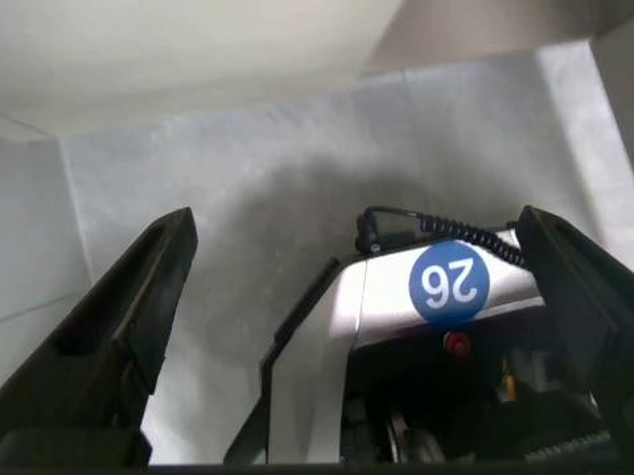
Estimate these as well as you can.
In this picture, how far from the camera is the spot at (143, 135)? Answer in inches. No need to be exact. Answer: 25 inches
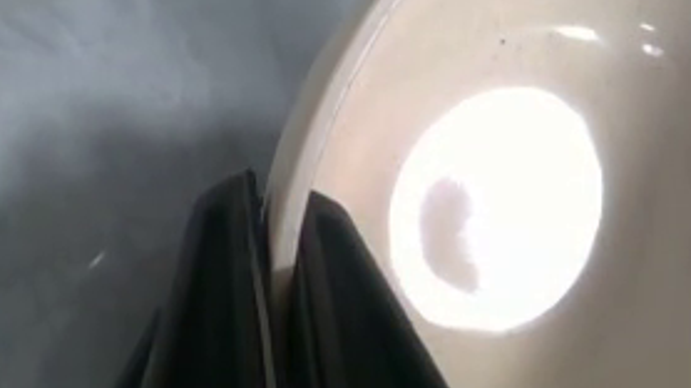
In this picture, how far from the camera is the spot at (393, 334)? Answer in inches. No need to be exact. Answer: 4 inches
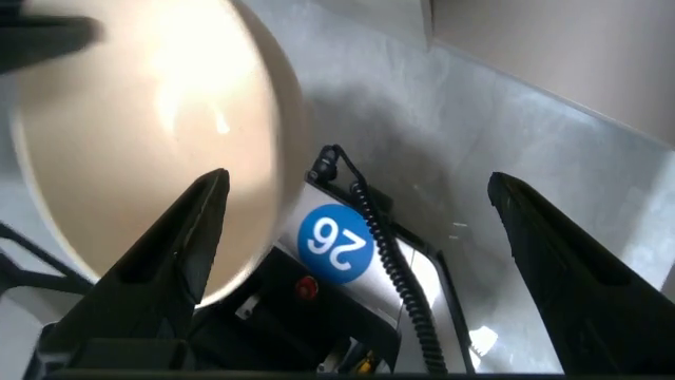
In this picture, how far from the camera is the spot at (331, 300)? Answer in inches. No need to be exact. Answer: 17 inches
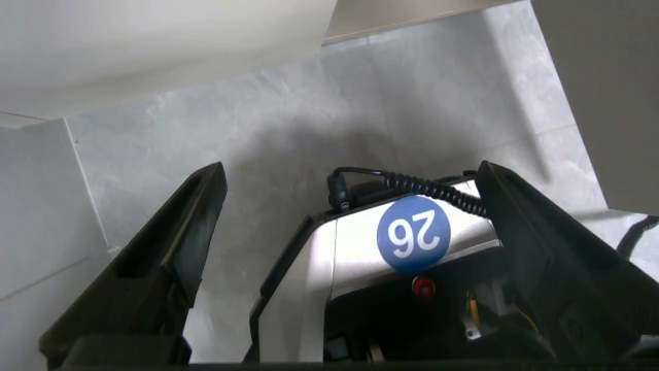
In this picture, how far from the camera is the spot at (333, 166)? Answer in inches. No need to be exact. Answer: 24 inches
